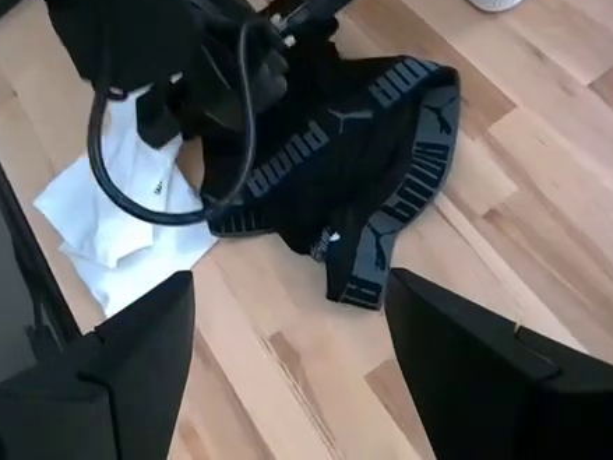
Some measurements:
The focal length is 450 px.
Approach-axis distance from fingertips to the white cloth at pixel 112,223, please.
25.5 cm.
Would moving the gripper 40 cm in its pointing direction leave it still before the garment at pixel 358,153? (yes/no)
No.
How far apart sideways are the gripper tips and the white cloth at pixel 112,223, and in what direction?
12.9 cm left.
Which way should I jog the tool to line it up with the garment at pixel 358,153, left or right?
Right.
